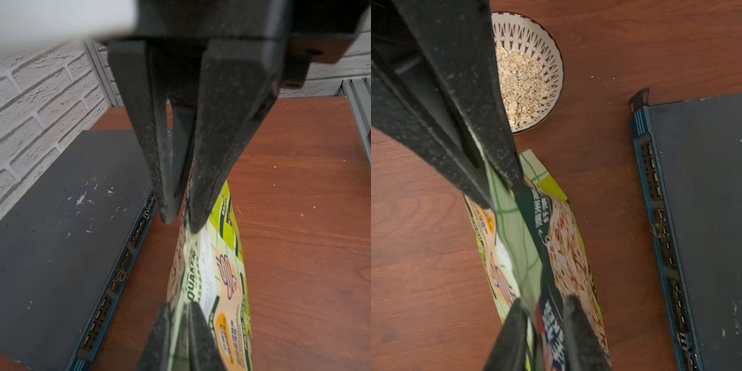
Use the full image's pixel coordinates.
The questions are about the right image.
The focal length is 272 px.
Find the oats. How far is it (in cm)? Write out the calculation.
Pixel: (520, 85)
Opposite edges: (515, 51), (533, 123)
Span in pixels = sqrt((533 - 515)**2 + (123 - 51)**2) = 74 px
Actual span ~ 7.8 cm
Distance = focal length * actual span / span in pixels = 272 * 7.8 / 74 = 28.7 cm
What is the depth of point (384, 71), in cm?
6.8
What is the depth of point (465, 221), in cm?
29.0
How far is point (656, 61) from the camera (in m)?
0.34
